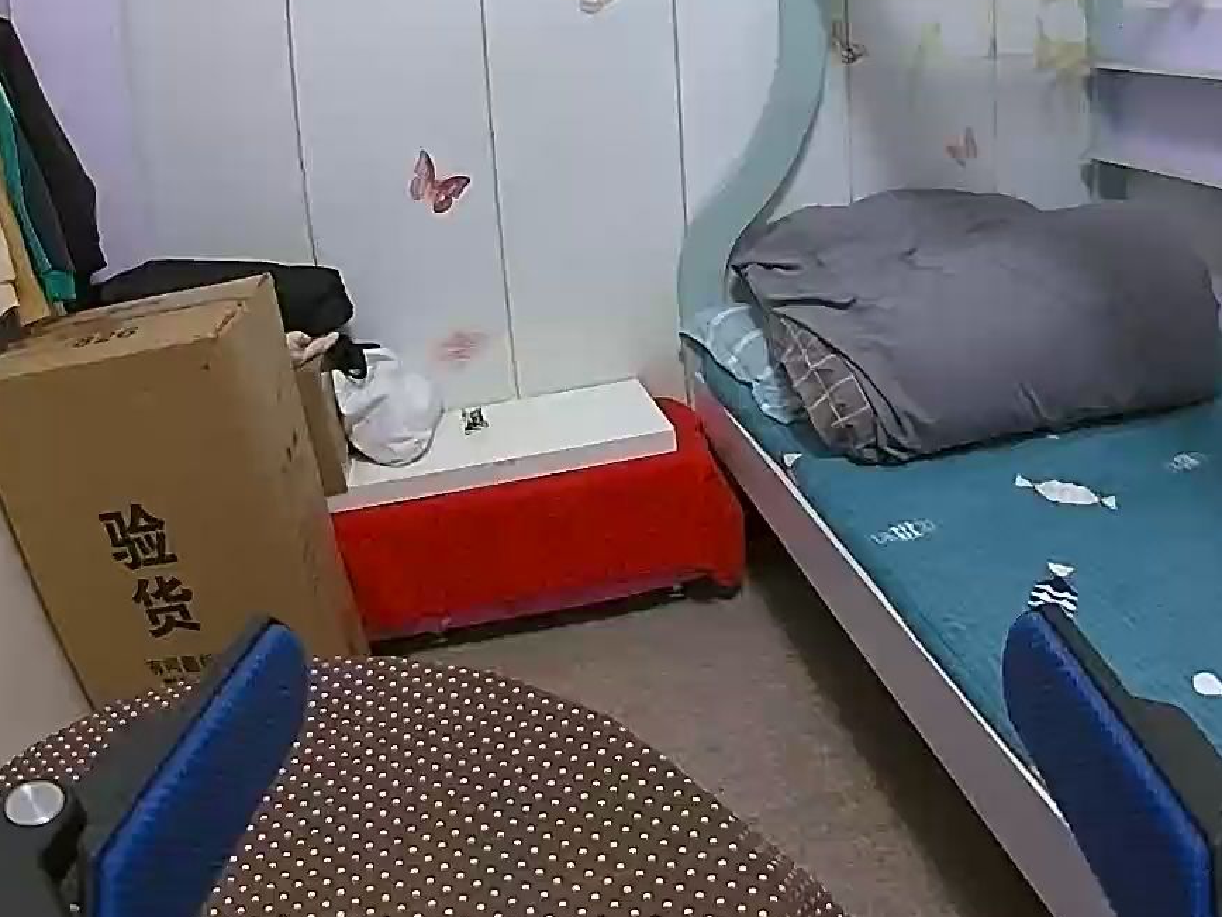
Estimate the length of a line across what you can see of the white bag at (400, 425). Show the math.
Physical span ≈ 18.9 cm
Edge pixels: (362, 379), (423, 453)
Apparent span = √((423 − 362)² + (453 − 379)²) = 96 px
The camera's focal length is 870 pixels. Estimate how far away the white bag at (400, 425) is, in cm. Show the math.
Distance from the camera = focal length × physical span / apparent span = 870 × 18.9 / 96 = 171.3 cm
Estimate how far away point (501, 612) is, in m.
1.685
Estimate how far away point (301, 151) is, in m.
1.656
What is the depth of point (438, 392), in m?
1.879
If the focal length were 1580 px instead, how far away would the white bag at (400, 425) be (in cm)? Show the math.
Distance from the camera = focal length × physical span / apparent span = 1580 × 18.9 / 96 = 311.1 cm
